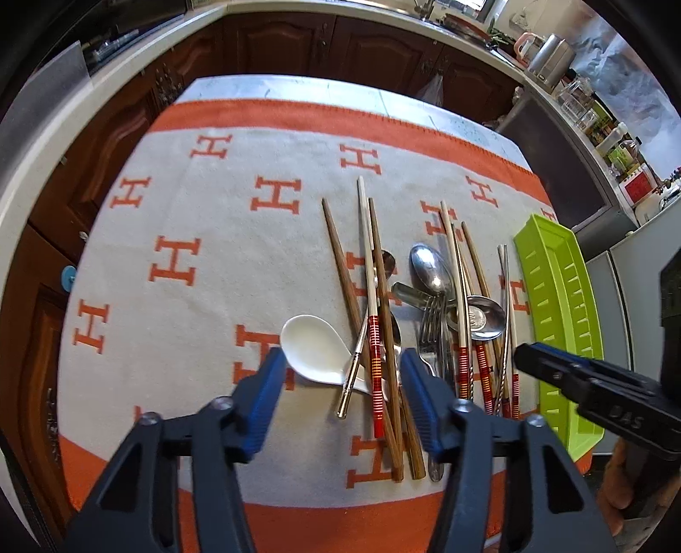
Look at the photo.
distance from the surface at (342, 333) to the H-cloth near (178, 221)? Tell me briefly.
roughly 7.1 inches
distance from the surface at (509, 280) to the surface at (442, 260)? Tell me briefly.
roughly 3.6 inches
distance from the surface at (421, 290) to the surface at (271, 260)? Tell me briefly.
roughly 5.2 inches
